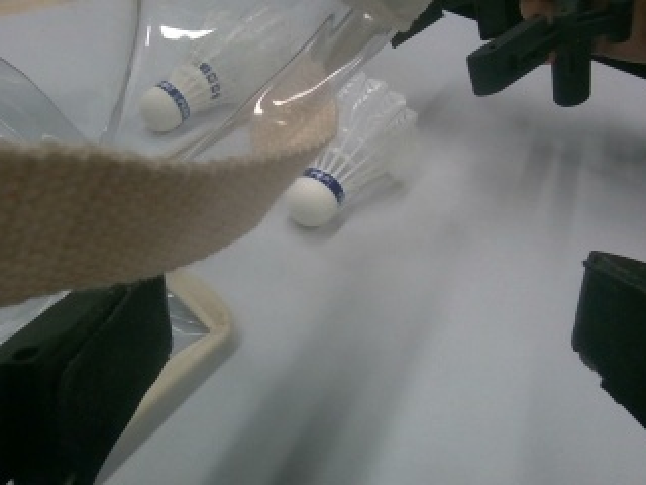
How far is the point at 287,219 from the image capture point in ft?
0.74

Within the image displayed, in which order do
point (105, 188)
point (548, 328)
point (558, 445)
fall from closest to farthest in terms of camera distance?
point (105, 188), point (558, 445), point (548, 328)

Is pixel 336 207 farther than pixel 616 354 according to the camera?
Yes

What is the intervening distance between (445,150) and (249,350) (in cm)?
20.2

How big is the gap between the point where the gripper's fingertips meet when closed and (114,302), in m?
0.06

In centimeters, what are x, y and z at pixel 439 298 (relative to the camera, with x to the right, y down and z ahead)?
(5.4, 2.6, 20.4)

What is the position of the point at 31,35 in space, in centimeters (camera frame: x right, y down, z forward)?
(-21.9, -15.5, 32.9)

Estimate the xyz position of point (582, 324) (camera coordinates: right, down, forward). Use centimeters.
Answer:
(5.1, 1.6, 8.4)

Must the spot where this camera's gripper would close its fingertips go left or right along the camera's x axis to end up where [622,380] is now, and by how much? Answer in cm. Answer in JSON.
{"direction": "right", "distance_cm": 4.2}

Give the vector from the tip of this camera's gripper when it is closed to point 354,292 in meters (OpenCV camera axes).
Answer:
(0.003, 0.015, 0.085)

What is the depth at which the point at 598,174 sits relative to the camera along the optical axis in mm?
313

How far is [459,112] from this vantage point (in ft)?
1.13

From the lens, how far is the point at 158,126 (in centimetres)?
25.6

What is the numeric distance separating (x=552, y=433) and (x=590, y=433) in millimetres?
16

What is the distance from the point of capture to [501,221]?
254 millimetres

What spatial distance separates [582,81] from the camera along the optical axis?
29.0 centimetres

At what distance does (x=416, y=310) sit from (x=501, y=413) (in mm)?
53

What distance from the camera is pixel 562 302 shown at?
0.21 meters

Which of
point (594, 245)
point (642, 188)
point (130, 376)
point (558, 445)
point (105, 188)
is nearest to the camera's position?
point (105, 188)

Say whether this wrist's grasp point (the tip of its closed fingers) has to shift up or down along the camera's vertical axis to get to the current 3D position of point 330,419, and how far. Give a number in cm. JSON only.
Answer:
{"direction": "down", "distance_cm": 5.5}

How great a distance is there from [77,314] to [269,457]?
0.322 ft

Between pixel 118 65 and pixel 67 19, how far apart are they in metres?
0.09

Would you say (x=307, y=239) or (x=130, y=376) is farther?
(x=307, y=239)

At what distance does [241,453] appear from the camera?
142 millimetres

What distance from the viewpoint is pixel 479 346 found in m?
0.19

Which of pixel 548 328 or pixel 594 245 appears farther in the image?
pixel 594 245

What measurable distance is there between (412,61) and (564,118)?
0.461ft
